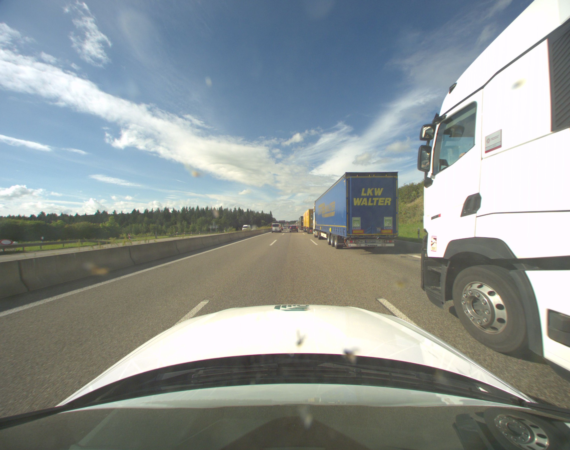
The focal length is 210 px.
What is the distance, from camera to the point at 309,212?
110 ft

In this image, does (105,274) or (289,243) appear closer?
(105,274)

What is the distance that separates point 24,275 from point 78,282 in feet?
3.72

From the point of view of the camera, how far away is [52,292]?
214 inches

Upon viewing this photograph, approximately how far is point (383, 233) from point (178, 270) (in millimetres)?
9054

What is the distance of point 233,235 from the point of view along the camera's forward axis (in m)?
24.3

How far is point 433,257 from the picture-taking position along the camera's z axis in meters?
3.60

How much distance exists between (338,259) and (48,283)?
362 inches

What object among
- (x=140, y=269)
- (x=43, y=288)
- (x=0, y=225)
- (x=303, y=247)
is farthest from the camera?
(x=0, y=225)

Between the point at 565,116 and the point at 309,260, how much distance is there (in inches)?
305

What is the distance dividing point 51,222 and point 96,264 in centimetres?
4662

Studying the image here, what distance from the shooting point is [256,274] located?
6738mm

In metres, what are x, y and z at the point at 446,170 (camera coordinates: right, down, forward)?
(2.33, -0.77, 3.16)

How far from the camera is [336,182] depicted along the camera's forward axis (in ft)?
41.5

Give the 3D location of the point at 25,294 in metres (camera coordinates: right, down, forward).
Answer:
(-6.49, 1.73, 5.26)

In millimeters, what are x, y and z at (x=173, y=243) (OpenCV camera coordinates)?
(-6562, 1102, 12091)

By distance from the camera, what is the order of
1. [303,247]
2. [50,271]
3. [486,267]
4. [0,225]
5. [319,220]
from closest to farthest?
1. [486,267]
2. [50,271]
3. [303,247]
4. [319,220]
5. [0,225]

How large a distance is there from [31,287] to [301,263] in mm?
7641

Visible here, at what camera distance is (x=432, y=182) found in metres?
3.44

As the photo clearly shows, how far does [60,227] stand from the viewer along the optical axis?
38300mm

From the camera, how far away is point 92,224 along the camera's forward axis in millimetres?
43218

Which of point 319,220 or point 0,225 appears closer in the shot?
point 319,220

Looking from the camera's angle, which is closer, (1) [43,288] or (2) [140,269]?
(1) [43,288]
